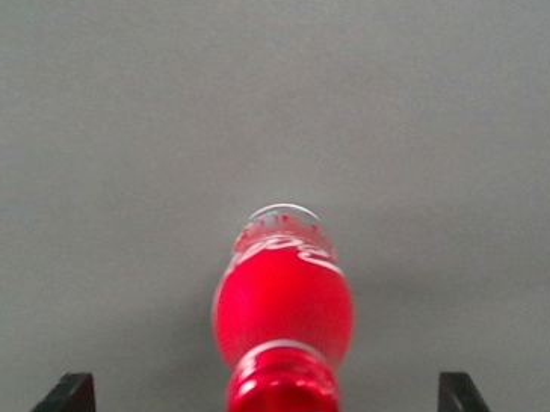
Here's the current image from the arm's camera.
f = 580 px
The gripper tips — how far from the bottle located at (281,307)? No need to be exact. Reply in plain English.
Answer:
Around 0.03 metres to the bottle located at (281,307).
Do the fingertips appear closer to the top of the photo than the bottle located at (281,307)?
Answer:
No.
